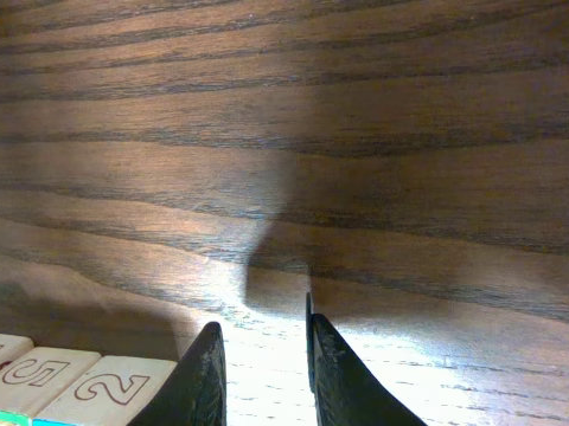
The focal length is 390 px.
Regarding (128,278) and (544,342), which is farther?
(128,278)

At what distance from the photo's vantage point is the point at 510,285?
0.303ft

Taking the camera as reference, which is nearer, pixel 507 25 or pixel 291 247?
pixel 507 25

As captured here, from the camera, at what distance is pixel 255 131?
0.098m

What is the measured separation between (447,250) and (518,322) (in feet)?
0.077

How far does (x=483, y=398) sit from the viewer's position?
100mm

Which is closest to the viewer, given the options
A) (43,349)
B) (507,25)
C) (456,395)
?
(507,25)

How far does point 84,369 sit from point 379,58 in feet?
0.408

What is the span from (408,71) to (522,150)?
2.9 centimetres

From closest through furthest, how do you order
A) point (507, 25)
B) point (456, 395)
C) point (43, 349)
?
point (507, 25), point (456, 395), point (43, 349)

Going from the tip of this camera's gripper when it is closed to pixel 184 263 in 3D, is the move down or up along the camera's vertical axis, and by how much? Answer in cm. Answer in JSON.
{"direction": "up", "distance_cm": 2.0}

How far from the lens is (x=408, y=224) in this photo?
94 mm

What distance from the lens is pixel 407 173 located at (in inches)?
3.61

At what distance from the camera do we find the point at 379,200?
95 millimetres

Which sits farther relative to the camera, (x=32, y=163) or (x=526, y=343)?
(x=32, y=163)

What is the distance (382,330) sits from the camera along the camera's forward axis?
0.334 feet

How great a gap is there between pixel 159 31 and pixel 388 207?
0.074m

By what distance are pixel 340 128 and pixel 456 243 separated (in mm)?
38

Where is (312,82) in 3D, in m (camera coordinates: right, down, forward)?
(0.006, -0.031, 0.092)

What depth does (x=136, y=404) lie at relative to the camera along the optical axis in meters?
0.101

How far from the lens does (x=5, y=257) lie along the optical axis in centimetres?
12.7

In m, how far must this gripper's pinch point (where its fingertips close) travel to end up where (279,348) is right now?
0.017

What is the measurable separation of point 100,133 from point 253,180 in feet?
0.158

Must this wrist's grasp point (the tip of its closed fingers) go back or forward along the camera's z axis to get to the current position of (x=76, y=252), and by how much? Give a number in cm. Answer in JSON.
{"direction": "forward", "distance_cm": 2.5}

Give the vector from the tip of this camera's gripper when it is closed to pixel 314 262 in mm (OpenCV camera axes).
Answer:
(15, -22, 7)

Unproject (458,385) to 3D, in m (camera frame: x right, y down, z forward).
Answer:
(0.044, 0.044, 0.100)

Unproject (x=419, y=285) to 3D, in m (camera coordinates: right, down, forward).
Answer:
(0.033, 0.018, 0.097)
